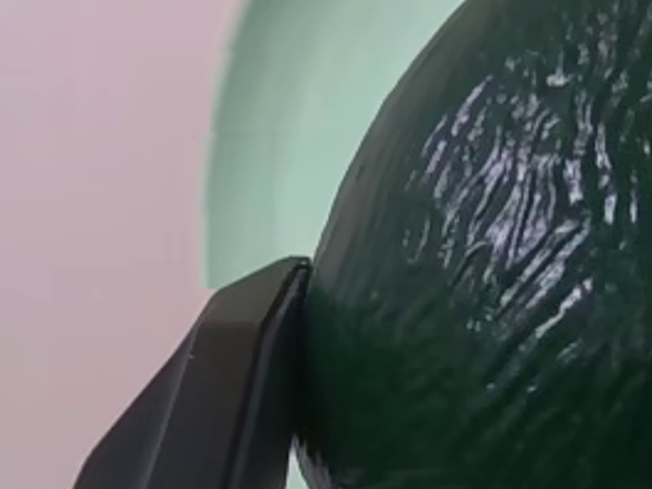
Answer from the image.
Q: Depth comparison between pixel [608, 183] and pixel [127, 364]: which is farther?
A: pixel [127, 364]
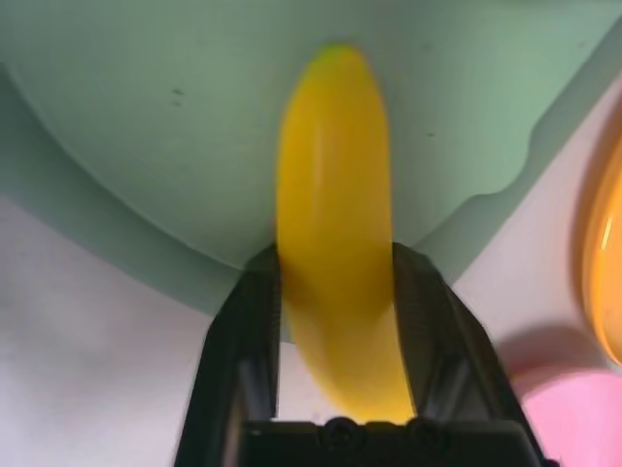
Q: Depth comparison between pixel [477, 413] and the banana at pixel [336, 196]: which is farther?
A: banana at pixel [336, 196]
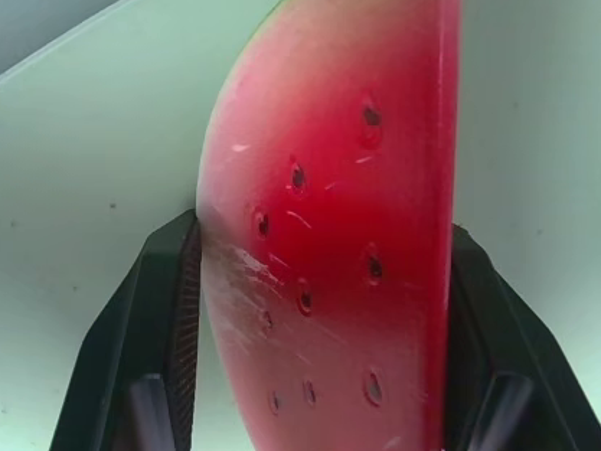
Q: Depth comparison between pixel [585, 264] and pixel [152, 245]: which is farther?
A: pixel [585, 264]
